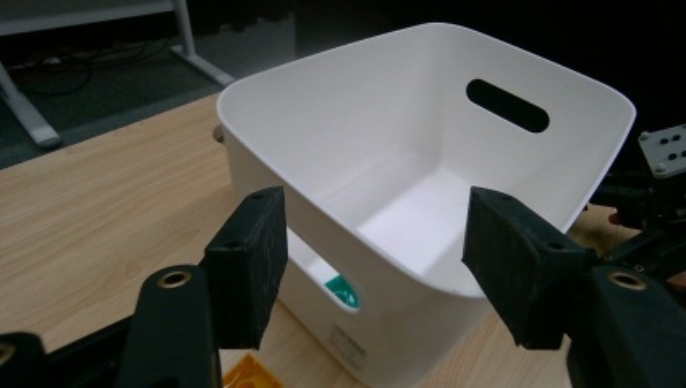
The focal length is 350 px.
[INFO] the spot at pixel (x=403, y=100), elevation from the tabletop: 3.1 in
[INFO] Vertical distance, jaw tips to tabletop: 6.7 in
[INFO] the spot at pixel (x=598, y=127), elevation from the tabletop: 4.9 in
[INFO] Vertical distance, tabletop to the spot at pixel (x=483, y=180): 0.8 in
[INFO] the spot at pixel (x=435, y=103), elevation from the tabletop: 2.9 in
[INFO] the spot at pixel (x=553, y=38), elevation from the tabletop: 3.7 in
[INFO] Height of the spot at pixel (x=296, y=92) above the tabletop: 5.1 in
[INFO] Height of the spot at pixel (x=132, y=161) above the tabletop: 0.0 in
